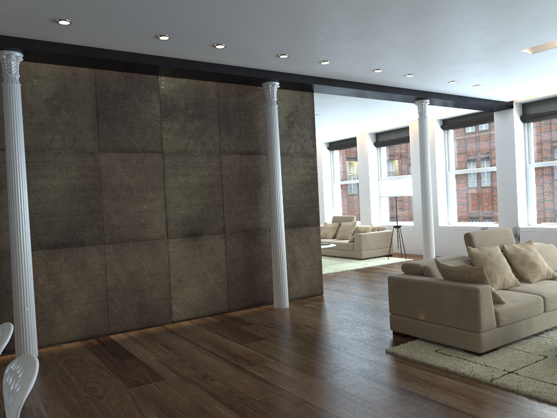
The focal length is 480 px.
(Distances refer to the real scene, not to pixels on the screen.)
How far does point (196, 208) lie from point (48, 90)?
204 cm

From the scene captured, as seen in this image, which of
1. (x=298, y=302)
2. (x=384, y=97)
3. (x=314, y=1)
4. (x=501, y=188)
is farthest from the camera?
(x=501, y=188)

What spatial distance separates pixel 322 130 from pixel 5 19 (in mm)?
8017

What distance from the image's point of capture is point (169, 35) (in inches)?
180

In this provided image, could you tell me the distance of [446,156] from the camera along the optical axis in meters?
10.6

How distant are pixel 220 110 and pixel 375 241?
18.9ft

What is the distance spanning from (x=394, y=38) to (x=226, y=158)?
2434 millimetres

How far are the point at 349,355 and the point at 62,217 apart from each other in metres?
3.21

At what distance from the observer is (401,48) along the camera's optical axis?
17.5 feet

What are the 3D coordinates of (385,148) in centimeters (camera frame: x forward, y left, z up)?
(1218, -270, 152)

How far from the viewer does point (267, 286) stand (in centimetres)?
642

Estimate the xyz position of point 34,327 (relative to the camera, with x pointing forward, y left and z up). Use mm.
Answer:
(4614, 2334, -1132)

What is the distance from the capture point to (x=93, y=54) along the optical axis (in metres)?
4.81

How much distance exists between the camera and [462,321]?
4059mm

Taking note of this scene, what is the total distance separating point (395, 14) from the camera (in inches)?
171

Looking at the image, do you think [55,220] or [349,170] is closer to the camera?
[55,220]

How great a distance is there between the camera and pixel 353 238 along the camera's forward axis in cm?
1071

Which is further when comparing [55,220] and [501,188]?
[501,188]

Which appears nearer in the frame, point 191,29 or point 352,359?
point 352,359

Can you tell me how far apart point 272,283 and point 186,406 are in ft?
10.6

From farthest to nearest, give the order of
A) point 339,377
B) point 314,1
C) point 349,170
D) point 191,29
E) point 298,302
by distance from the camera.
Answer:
point 349,170
point 298,302
point 191,29
point 314,1
point 339,377

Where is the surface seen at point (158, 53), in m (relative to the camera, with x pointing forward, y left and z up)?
(5.10, 1.27, 1.64)

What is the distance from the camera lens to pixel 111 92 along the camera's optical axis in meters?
5.32
